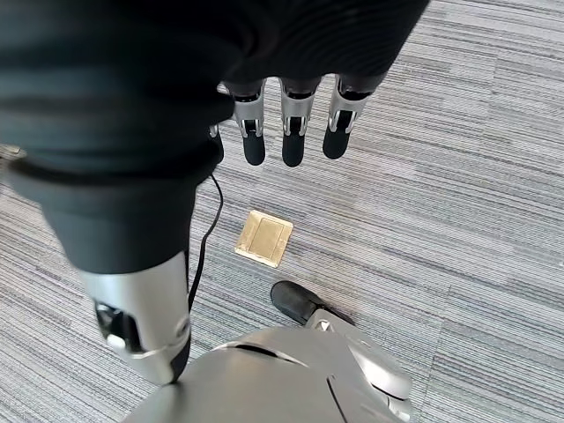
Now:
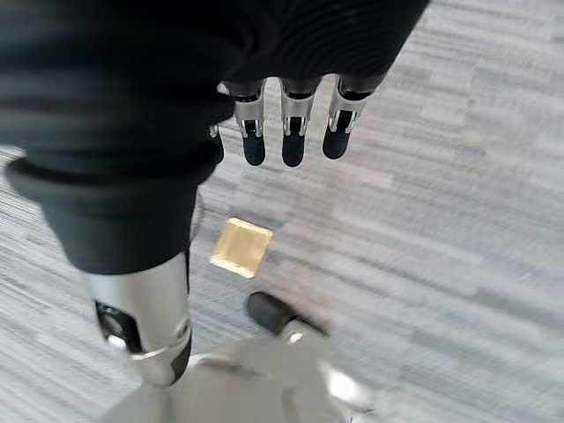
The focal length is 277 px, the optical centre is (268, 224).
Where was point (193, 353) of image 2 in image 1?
[219, 341]
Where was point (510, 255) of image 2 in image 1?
[542, 243]
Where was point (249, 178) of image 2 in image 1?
[270, 171]
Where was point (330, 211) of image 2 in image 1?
[351, 202]
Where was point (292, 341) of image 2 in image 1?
[320, 330]
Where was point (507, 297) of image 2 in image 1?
[539, 286]
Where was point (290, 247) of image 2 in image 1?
[313, 237]
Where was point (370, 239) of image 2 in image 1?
[394, 229]
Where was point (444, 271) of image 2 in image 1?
[473, 261]
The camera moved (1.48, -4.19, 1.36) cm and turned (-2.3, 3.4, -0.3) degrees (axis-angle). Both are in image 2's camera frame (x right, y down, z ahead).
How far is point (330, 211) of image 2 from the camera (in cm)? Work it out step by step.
Same point in image 1: (351, 202)
Lens distortion: small
Corrected for the turn = (351, 202) rotated by (2.3, -3.4, 0.3) degrees = (334, 192)
Shift in y = 192 − 211 = -19 px
Pixels from centre = 192 − 224 = -32 px
Depth = (focal length × move down − pixels from centre × move ahead) / shift = (277 × (-4.19) − (-32) × 1.36) / (-19) = (-1160.63 − (-43.52)) / (-19) = -1117.11 / (-19) = 58.8 cm
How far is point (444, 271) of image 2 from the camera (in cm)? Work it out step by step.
Same point in image 1: (473, 261)
Lens distortion: small
Corrected for the turn = (473, 261) rotated by (2.3, -3.4, 0.3) degrees = (448, 249)
Shift in y = 249 − 271 = -22 px
Pixels from centre = 249 − 224 = 25 px
Depth = (focal length × move down − pixels from centre × move ahead) / shift = (277 × (-4.19) − 25 × 1.36) / (-22) = (-1160.63 − 34) / (-22) = -1194.63 / (-22) = 54.3 cm
